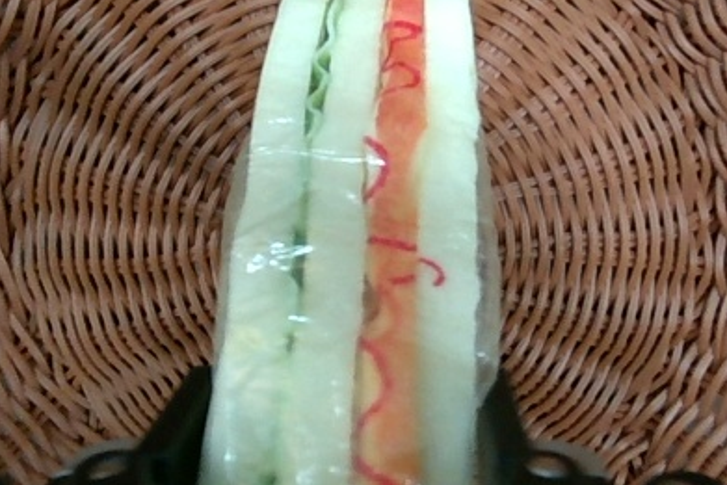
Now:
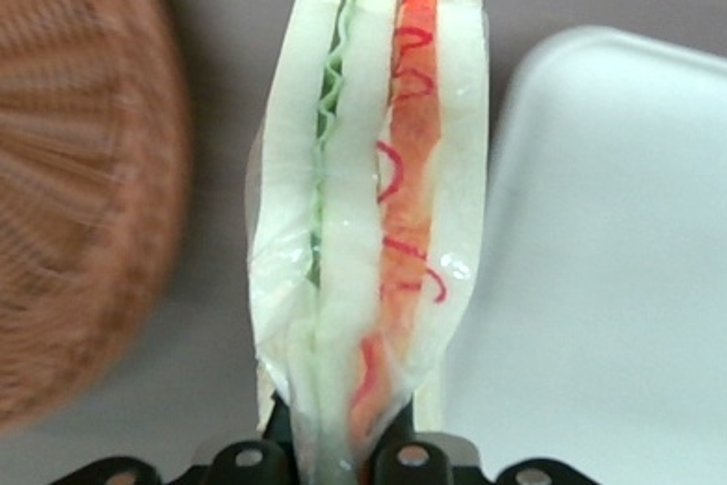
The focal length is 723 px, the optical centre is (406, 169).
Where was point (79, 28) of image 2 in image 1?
[667, 260]
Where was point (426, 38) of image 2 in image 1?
moved
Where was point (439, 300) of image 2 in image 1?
moved
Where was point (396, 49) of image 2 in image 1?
moved
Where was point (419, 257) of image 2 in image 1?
moved
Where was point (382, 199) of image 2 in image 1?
moved
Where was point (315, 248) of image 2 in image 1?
moved
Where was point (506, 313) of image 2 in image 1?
out of view
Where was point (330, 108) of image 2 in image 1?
moved
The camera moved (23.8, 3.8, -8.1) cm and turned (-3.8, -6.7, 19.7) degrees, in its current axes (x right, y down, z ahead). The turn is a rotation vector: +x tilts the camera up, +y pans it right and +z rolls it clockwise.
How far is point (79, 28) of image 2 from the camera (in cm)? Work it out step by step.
Match in image 1: (667, 260)
Lens distortion: small
Corrected for the turn = (667, 260) rotated by (3.8, 6.7, -19.7) degrees = (773, 103)
Shift in x = 773 - 79 = 694 px
Pixels from centre = 773 - 406 = 367 px
Depth = (focal length * move right - pixels from centre * move ahead) / shift = (723 * 23.8 - 367 * (-8.1)) / 694 = (17207.4 - (-2972.7)) / 694 = 20180.1 / 694 = 29.1 cm
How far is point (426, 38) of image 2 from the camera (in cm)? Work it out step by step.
Match in image 1: it moved, so can't triangulate
Depth: about 15.7 cm
